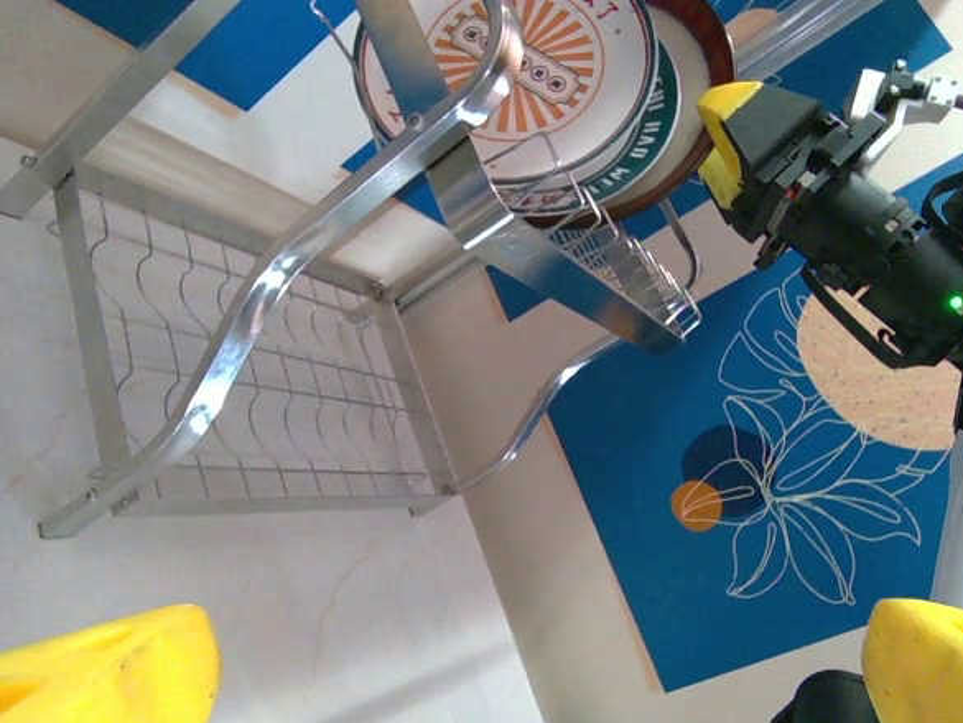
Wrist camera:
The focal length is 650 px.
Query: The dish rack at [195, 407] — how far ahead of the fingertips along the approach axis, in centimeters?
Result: 25 centimeters.
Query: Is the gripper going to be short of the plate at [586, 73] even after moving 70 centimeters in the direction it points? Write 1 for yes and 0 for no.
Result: 0
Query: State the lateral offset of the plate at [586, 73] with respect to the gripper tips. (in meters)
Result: Right: 0.03 meters.
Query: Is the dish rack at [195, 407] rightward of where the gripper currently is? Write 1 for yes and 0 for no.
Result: 0
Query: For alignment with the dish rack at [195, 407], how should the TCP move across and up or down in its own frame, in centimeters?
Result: Left: 19 centimeters; down: 9 centimeters.
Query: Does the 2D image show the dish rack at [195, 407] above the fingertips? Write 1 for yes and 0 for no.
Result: 1.
